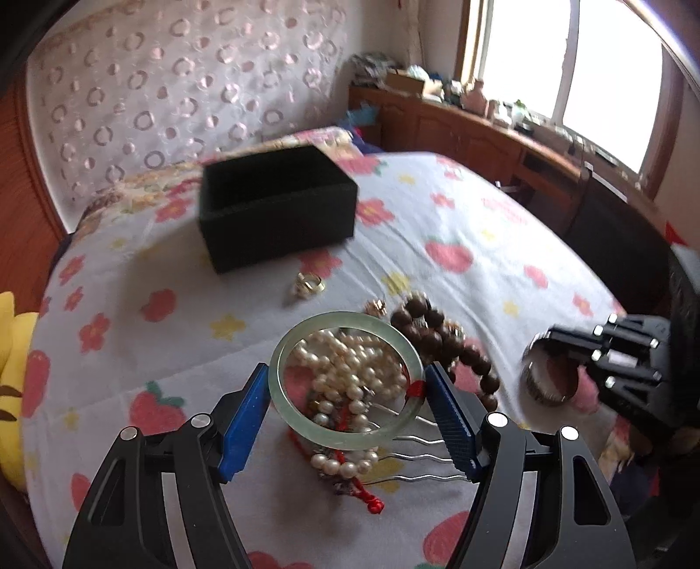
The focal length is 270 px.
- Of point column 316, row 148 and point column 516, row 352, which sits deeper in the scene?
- Point column 316, row 148 is the more distant one.
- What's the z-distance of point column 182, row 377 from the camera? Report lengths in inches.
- Somewhere near 5.8 inches.
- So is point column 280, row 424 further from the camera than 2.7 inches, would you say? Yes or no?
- yes
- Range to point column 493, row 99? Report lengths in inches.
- Looks like 43.3 inches.
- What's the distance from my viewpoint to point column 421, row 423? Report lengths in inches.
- Estimated at 5.6 inches.
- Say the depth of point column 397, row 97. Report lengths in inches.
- Its depth is about 55.8 inches.
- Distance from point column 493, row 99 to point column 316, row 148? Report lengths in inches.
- My estimate is 62.6 inches.
